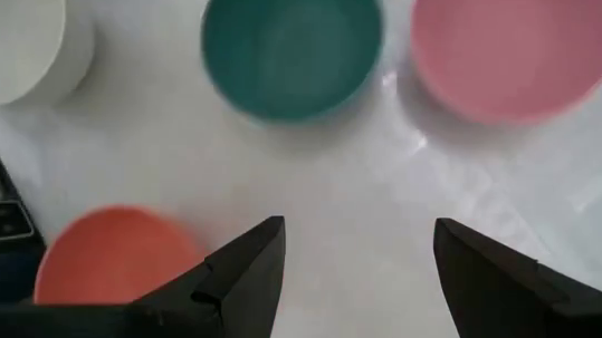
Next: the spot at pixel (18, 136) or the spot at pixel (336, 99), which is closer to the camera? spot at pixel (336, 99)
ok so the spot at pixel (111, 223) and the spot at pixel (114, 121), which one is further away from the camera in this shot spot at pixel (114, 121)
Along the viewing direction, how far away is the spot at pixel (388, 276) in cm? Roughly is fine. Digits only. 34
i need the depth for the spot at pixel (559, 12)
Answer in cm. Roughly is fine. Digits only. 29
Compute the norm of the vector from the spot at pixel (355, 70) to the spot at pixel (18, 136). Answer in cm. Roughly is fine. Digits only. 39
If I'm looking through this camera, how far away is the spot at pixel (355, 70) in cm? Roughly is fine. Digits only. 32
